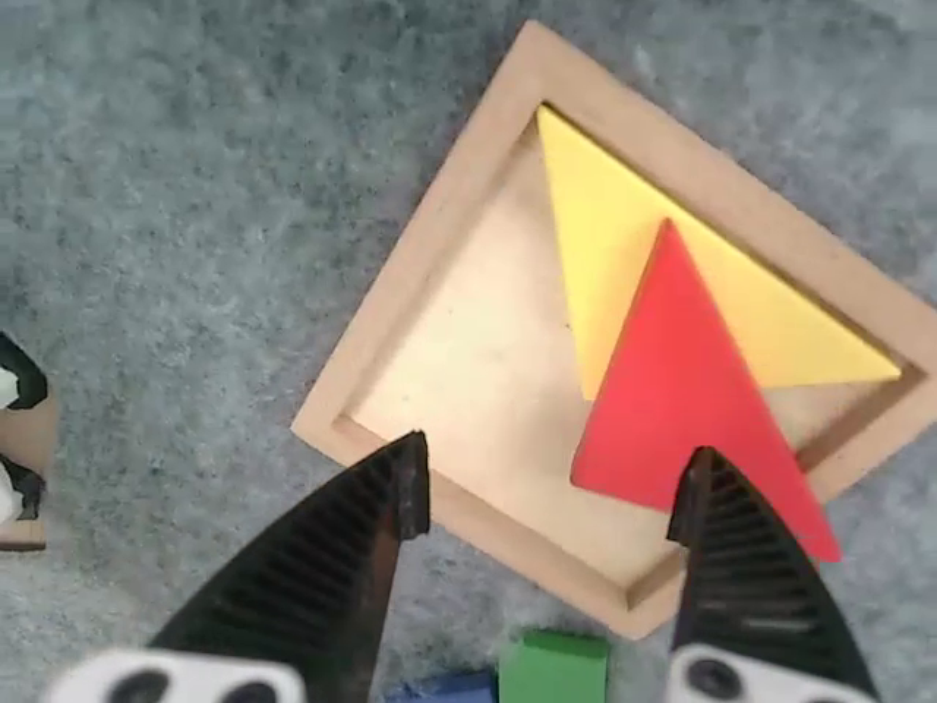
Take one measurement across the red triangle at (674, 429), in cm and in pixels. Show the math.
True size ≈ 5.0 cm
Edge pixels: (572, 483), (757, 387)
Size in pixels = √((757 - 572)² + (483 - 387)²) = 208 px
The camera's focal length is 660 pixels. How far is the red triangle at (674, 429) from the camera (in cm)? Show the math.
Depth = focal length × true size / size in pixels = 660 × 5.0 / 208 = 15.9 cm
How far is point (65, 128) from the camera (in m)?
0.163
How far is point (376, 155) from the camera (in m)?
0.153
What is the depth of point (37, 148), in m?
0.168
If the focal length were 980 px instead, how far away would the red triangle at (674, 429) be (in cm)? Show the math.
Depth = focal length × true size / size in pixels = 980 × 5.0 / 208 = 23.6 cm
